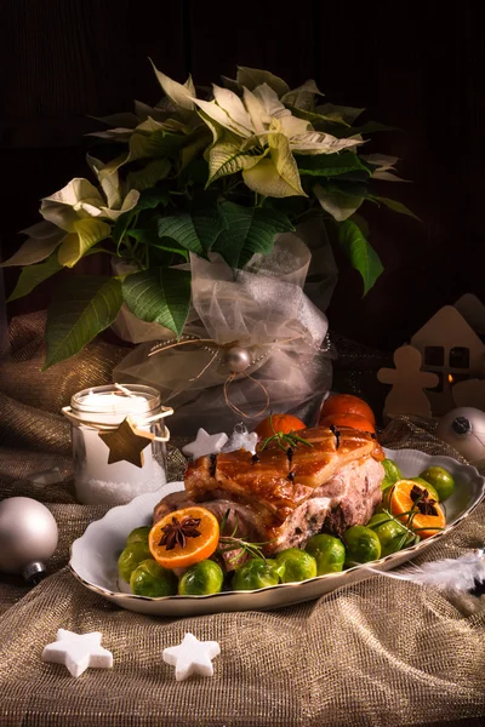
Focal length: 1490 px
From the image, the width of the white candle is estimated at 8.5 cm.
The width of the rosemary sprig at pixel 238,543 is 2.1 cm.
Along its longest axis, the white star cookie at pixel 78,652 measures 5.1 cm.
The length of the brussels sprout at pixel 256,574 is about 3.7 cm.
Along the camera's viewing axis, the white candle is 139.6 cm out.
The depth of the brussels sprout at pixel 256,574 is 116.4 cm.
